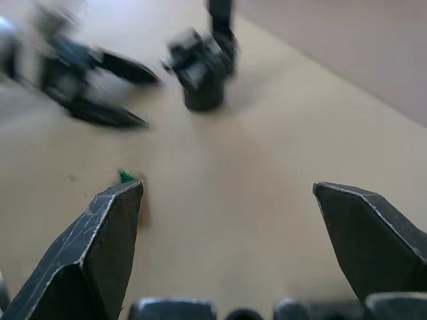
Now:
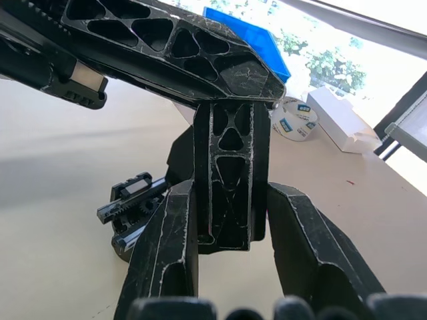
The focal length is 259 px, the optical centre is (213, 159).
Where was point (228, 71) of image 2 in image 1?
moved
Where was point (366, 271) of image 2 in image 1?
on the gripper
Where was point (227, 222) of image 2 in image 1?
moved
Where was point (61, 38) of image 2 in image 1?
moved
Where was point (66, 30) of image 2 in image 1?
moved
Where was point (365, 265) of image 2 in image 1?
on the gripper
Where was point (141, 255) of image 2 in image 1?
on the gripper
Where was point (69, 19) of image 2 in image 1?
moved
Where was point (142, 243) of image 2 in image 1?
on the gripper
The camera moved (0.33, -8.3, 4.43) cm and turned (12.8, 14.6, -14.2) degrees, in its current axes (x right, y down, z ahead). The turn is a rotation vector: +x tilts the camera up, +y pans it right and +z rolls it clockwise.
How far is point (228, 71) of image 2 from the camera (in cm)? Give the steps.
Match in image 1: it moved, so can't triangulate
Estimated depth: about 8.6 cm
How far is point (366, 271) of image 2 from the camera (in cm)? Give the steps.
Match in image 1: it moves with the camera, so can't triangulate
Estimated depth: about 5.8 cm
